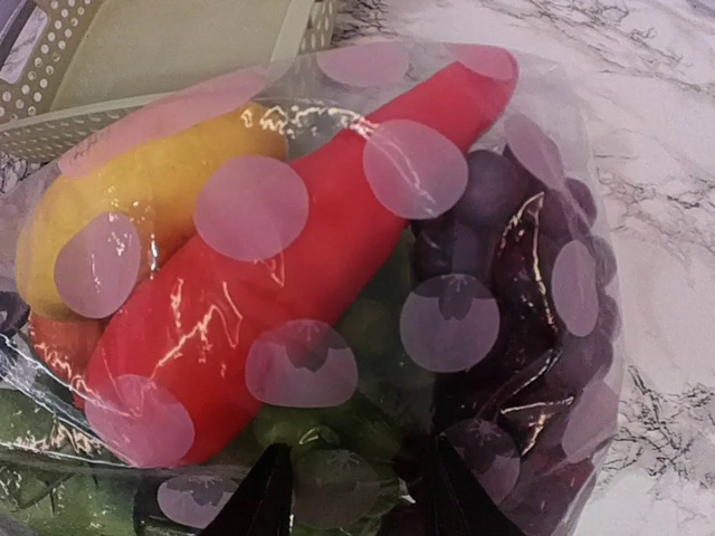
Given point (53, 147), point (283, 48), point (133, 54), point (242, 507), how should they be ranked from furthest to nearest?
point (133, 54), point (53, 147), point (283, 48), point (242, 507)

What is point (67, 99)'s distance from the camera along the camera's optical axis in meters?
0.262

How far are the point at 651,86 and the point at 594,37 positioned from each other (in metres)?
0.054

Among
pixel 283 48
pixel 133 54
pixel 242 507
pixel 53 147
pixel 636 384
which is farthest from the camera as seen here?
pixel 133 54

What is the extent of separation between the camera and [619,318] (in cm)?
17.5

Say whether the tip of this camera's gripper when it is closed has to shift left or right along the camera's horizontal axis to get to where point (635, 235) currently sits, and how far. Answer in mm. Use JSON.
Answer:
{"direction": "right", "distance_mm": 164}

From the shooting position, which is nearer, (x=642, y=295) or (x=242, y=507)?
(x=242, y=507)

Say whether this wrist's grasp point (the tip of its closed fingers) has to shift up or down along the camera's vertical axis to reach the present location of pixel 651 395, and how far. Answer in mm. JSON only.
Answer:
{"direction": "down", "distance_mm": 24}

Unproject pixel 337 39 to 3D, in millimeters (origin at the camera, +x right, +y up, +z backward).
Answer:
(-8, 152, -229)

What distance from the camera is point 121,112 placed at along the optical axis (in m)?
0.153

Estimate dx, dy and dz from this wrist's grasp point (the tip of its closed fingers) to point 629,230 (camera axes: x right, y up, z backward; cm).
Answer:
(16.0, 7.1, -8.8)

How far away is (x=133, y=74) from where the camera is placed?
25.1 cm

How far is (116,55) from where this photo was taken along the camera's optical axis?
26.0 centimetres

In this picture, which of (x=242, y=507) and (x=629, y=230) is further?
(x=629, y=230)

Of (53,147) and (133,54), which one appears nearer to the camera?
(53,147)

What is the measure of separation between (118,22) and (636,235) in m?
0.449

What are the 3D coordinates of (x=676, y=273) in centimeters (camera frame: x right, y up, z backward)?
(19.6, -0.5, -17.3)

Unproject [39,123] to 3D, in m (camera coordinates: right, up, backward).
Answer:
(-0.176, 0.081, -0.160)

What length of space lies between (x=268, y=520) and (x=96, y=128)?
0.713ft

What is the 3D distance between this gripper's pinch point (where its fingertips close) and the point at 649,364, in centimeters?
18.5

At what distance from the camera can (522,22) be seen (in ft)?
0.696

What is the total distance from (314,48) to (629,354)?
0.244 meters

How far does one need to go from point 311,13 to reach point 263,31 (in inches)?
4.87

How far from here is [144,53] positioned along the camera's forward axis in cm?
25.4

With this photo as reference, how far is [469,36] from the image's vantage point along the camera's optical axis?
0.216 metres

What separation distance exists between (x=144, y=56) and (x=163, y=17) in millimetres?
44

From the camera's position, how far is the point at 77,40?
0.270 m
